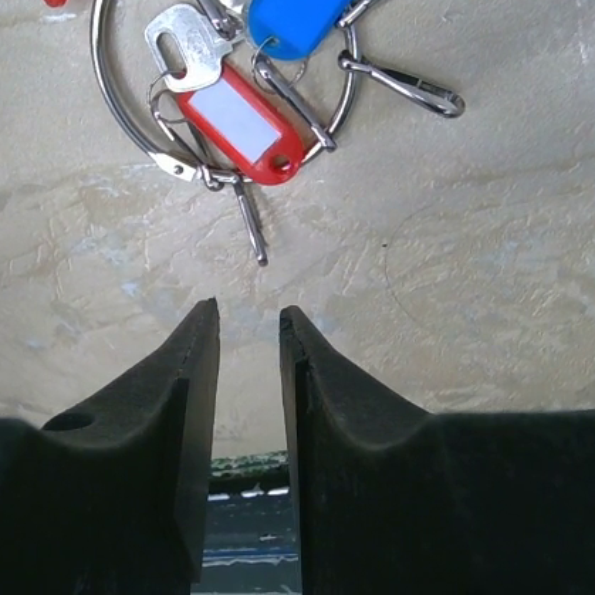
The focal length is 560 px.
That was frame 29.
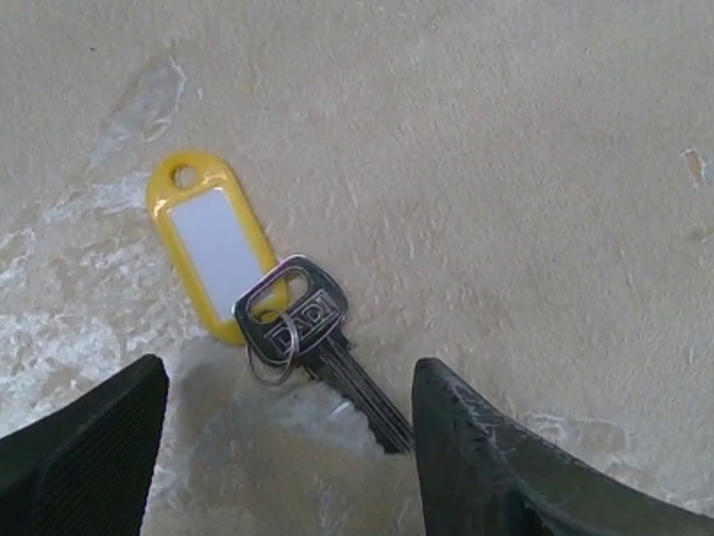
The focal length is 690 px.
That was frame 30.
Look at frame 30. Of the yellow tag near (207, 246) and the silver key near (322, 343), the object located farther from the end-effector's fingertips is the yellow tag.
